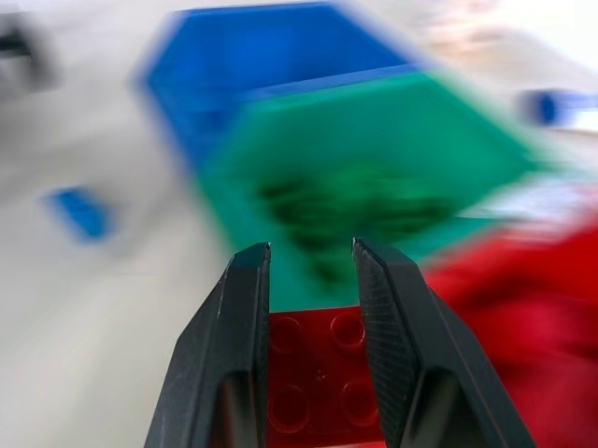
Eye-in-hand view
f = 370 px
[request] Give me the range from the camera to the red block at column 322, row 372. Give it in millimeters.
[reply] About 84 mm.
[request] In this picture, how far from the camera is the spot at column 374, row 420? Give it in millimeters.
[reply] About 80 mm.
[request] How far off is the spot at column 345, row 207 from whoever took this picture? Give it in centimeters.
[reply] About 23.3 cm.
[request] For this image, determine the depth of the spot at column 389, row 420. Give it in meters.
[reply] About 0.067 m.
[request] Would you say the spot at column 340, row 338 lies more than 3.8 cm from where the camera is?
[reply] Yes.
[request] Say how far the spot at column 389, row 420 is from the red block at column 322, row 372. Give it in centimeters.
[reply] About 2.0 cm.
